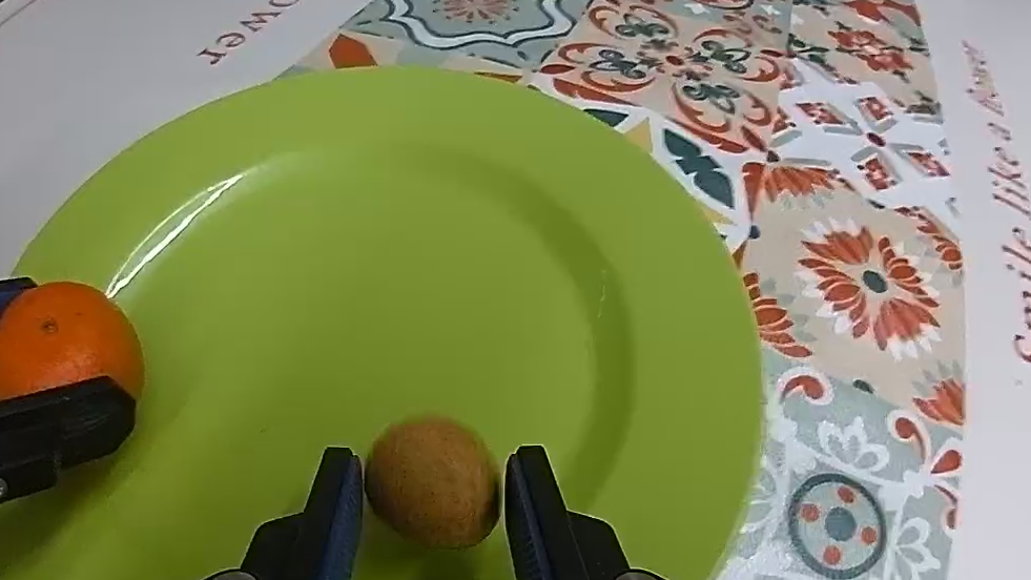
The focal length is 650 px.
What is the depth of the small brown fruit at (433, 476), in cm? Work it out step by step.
True span ~ 2.5 cm
Opposite edges: (433, 414), (433, 549)
Span in the image = 549 - 414 = 135 px
Distance = focal length * true span / span in the image = 650 * 2.5 / 135 = 12.0 cm
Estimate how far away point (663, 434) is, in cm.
14.5
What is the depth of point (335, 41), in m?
0.282
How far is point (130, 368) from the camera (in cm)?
14.2
